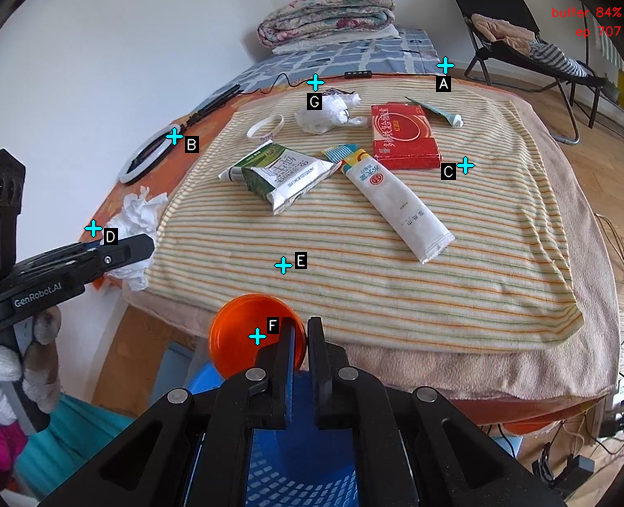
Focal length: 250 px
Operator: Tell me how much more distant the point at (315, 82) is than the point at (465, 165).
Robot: 29.0 centimeters.
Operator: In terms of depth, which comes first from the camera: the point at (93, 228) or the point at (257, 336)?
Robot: The point at (257, 336).
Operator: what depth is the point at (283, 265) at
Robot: 24.1 centimeters.
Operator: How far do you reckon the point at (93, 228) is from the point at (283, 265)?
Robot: 68.6 centimeters.
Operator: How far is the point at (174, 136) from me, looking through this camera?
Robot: 57.6 centimeters.
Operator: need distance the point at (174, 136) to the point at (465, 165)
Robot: 69.0 centimeters.
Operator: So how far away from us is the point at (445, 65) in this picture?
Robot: 119.2 centimeters.
